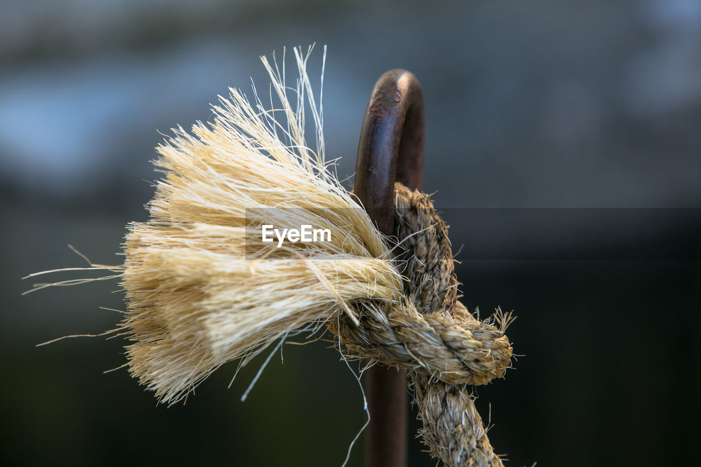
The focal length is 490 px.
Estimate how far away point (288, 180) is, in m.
0.098
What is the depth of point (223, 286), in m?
0.081
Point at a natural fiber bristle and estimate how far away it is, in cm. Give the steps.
Pixel: (211, 242)
Edge pixels: (152, 388), (306, 55)
Size in pixels = √((306 − 152)² + (388 − 55)²) = 367 px
Actual size ≈ 7.0 cm
Depth = focal length × actual size ÷ size in pixels = 490 × 7.0 ÷ 367 = 9.3 cm
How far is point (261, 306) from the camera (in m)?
0.084
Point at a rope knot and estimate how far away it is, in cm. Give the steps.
Pixel: (427, 309)
Edge pixels: (395, 186), (452, 384)
Size in pixels = √((452 − 395)² + (384 − 186)²) = 206 px
Actual size ≈ 4.1 cm
Depth = focal length × actual size ÷ size in pixels = 490 × 4.1 ÷ 206 = 9.8 cm
